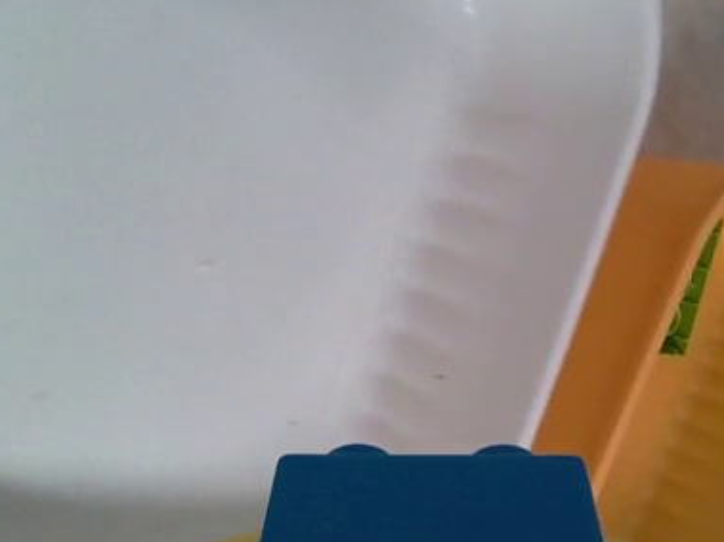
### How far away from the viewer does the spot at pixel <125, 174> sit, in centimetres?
19.3 cm

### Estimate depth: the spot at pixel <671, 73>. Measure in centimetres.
30.2 cm

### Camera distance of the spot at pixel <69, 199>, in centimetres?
18.7 cm

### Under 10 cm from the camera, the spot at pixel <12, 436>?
no

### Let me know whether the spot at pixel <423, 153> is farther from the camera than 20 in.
no

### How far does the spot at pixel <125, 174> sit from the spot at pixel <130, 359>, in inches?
2.0 in

